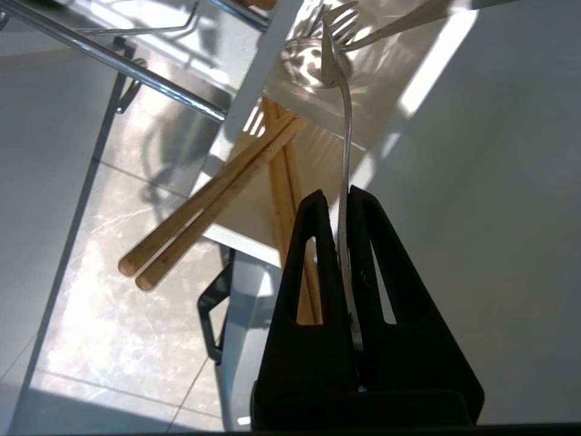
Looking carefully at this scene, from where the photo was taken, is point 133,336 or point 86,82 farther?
point 133,336

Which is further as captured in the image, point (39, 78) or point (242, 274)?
point (242, 274)

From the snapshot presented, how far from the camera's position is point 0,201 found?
44.2 cm

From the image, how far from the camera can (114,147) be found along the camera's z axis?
30.03 inches

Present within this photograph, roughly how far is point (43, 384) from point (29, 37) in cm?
95.2

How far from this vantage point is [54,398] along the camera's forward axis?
1.043 metres

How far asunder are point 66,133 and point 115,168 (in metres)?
0.232

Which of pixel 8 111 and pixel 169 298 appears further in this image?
pixel 169 298

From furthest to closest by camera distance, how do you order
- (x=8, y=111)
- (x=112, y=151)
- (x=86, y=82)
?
1. (x=112, y=151)
2. (x=86, y=82)
3. (x=8, y=111)

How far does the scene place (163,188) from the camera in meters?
0.809

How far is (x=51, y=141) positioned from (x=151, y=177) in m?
0.290

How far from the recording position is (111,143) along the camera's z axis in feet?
2.490

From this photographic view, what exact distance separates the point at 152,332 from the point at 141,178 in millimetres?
399

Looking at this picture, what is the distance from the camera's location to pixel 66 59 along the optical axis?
0.462m

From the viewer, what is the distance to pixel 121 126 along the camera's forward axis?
74.7cm

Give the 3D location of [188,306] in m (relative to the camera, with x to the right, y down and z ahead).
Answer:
(-0.243, 0.210, 0.941)

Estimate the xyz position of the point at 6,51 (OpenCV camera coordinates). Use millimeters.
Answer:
(-248, -145, 354)

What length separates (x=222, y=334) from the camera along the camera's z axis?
707 millimetres

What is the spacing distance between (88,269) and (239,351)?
42.0 cm

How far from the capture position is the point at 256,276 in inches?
24.77

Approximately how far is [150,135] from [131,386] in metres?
0.682

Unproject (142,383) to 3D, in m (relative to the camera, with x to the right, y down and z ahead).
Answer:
(-0.389, 0.435, 1.038)

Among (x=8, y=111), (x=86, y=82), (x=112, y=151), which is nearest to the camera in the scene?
(x=8, y=111)
